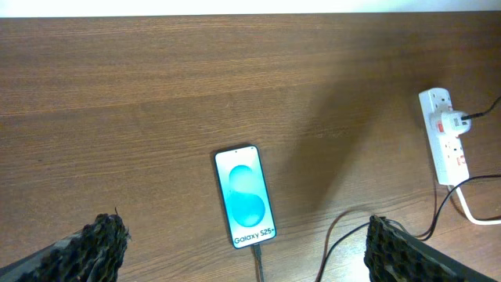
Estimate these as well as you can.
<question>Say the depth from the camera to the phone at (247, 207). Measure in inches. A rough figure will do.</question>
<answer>~16 in</answer>
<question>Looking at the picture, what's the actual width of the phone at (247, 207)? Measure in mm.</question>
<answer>~73 mm</answer>
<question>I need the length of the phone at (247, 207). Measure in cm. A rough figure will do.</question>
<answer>~16 cm</answer>
